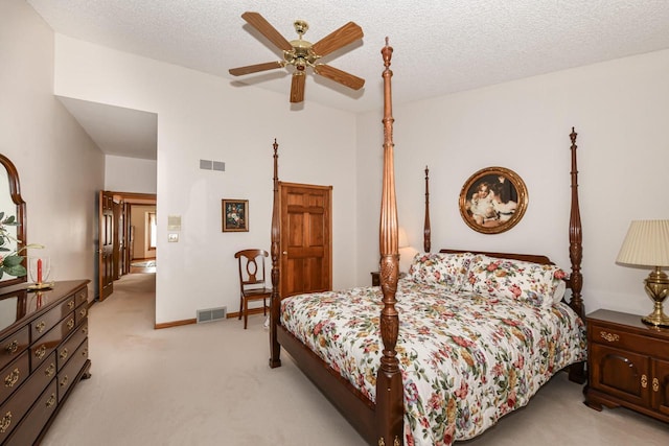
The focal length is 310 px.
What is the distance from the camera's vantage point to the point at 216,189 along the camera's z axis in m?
4.46

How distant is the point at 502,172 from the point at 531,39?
4.42ft

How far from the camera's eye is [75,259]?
4.44m

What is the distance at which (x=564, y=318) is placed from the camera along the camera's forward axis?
2635mm

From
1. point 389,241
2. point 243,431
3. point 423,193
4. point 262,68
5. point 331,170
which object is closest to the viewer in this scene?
point 389,241

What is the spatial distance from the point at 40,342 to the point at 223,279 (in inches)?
103

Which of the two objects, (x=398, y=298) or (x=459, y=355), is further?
(x=398, y=298)

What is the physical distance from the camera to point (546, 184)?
3.36 m

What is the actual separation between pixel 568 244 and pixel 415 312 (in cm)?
202

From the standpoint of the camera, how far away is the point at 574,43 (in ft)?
9.46

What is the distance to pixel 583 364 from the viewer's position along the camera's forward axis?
2.79 m

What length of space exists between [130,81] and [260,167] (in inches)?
74.4

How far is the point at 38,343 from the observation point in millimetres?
1863

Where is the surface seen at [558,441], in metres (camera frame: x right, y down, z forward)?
(1.42, 1.38, 1.99)

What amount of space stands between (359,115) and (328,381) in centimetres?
468

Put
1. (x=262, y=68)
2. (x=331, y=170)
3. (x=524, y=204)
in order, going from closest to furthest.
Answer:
(x=262, y=68) → (x=524, y=204) → (x=331, y=170)

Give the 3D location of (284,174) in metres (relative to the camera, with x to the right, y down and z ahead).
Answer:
(-0.79, -0.76, 4.99)

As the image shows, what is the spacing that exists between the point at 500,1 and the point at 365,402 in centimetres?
312

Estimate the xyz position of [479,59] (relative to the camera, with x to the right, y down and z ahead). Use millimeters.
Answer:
(1540, -1746, 3348)

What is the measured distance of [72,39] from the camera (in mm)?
3527

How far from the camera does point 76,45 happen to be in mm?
3555

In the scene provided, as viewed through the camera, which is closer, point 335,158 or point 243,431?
point 243,431

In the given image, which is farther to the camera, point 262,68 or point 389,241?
point 262,68
